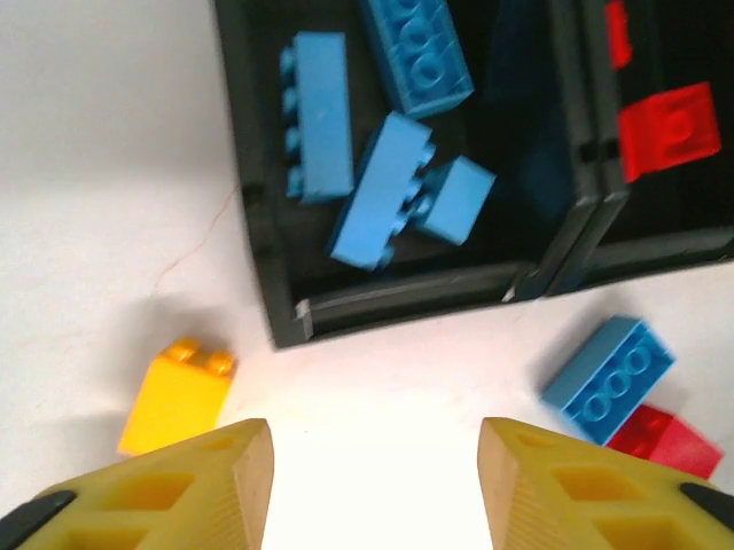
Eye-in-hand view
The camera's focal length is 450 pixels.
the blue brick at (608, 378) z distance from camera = 22 centimetres
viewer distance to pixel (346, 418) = 22 centimetres
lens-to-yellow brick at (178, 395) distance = 17 centimetres
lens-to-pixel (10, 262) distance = 19 centimetres
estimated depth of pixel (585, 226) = 17 centimetres
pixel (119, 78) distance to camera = 19 centimetres
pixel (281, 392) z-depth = 21 centimetres
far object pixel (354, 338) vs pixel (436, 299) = Pixel (354, 338)
